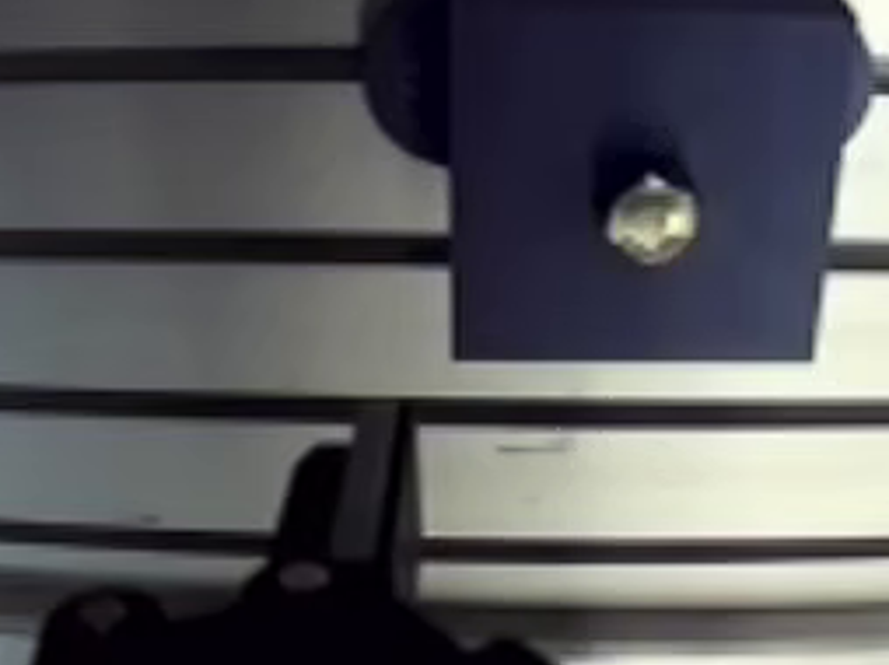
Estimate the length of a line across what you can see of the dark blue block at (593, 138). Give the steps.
Actual size ≈ 7.4 cm
Endpoints: (449, 138), (845, 138)
Size in the image = 845 - 449 = 396 px
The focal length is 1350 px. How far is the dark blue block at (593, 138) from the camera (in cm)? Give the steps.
Distance = focal length * actual size / size in the image = 1350 * 7.4 / 396 = 25.2 cm
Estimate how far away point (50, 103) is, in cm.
31.9
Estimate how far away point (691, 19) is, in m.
0.237
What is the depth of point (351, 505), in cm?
13.8
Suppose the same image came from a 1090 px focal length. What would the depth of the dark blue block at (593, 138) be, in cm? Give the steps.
Distance = focal length * actual size / size in the image = 1090 * 7.4 / 396 = 20.4 cm
